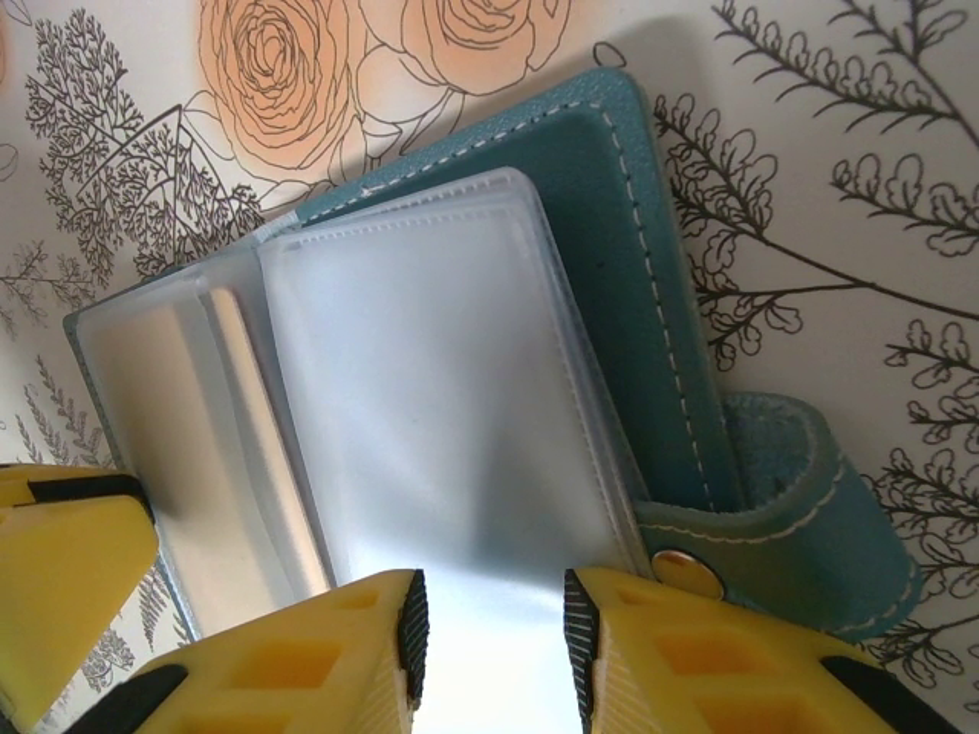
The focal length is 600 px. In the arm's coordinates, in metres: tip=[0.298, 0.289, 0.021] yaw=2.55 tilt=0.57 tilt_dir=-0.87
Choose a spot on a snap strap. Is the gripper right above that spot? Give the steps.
Snap strap: at (797, 519)
Going straight down, the gripper lands at: (514, 580)
Offset right in the picture: about 0.038 m
Offset up in the picture: about 0.024 m
Picture right, in the arm's axes = (cos(yaw), sin(yaw)) = (cos(2.55), sin(2.55)) = (-0.830, 0.558)
Picture up, in the arm's axes = (-sin(yaw), cos(yaw)) = (-0.558, -0.830)
Move = offset right * picture right + offset up * picture up = 0.038 * (-0.830, 0.558) + 0.024 * (-0.558, -0.830) = (-0.045, 0.001) m
New position = tip + move = (0.298, 0.289) + (-0.045, 0.001) = (0.253, 0.290) m
Length of the move = sqrt((-0.045)^2 + 0.001^2) = 0.045 m
Lined up (within 0.02 m)? 0.045 >= 0.02, so no
